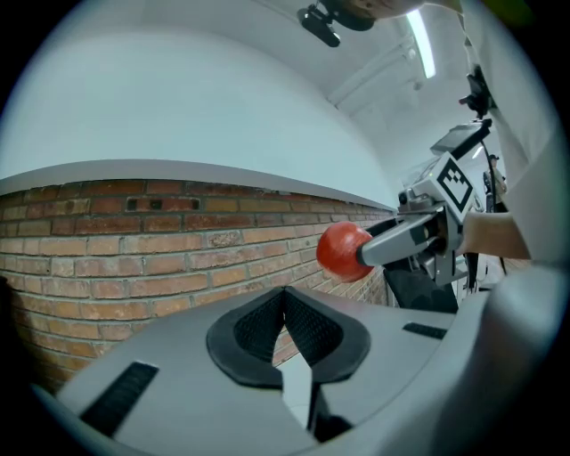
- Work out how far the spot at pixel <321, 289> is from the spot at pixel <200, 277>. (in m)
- Approx. 0.519 metres.
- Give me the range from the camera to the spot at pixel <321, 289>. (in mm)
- Approx. 600 millimetres.
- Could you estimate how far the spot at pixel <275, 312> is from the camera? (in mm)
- Approx. 95 millimetres.
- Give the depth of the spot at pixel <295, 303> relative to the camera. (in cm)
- Approx. 9.1 centimetres.
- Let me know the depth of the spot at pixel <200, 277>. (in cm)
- Approx. 33.8 centimetres.
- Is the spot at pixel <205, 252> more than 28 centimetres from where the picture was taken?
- Yes.
